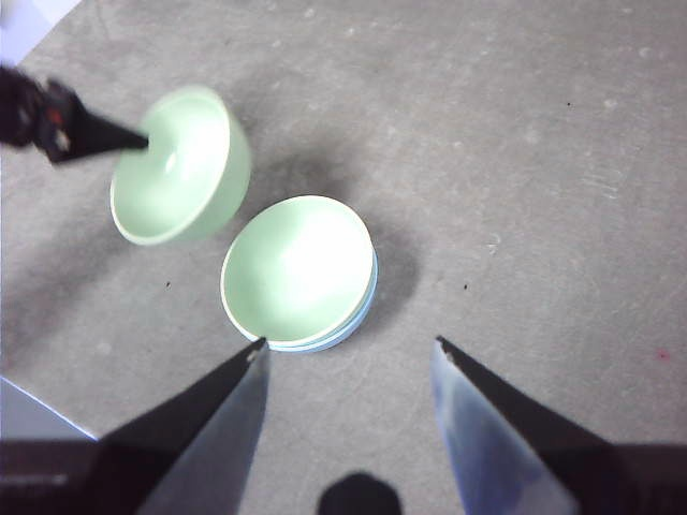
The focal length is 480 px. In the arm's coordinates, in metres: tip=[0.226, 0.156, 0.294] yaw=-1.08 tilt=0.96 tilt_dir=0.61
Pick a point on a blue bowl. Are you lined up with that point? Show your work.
Blue bowl: pixel (363, 304)
Spot straight below the gripper: (408, 491)
Offset right in the image ≈ -0.026 m
Offset up in the image ≈ 0.131 m
Image right, in the arm's axes = (cos(yaw), sin(yaw)) = (cos(-1.08), sin(-1.08)) = (0.471, -0.882)
Image up, in the arm's axes = (-sin(yaw), cos(yaw)) = (0.882, 0.471)
Move = offset right * image right + offset up * image up = -0.026 * (0.471, -0.882) + 0.131 * (0.882, 0.471) = (0.103, 0.085) m
Goal = tip + move = (0.226, 0.156) + (0.103, 0.085) = (0.329, 0.241) m
Length of the move = sqrt(0.103^2 + 0.085^2) = 0.134 m
Lined up (within 0.02 m)? 0.134 >= 0.02, so no
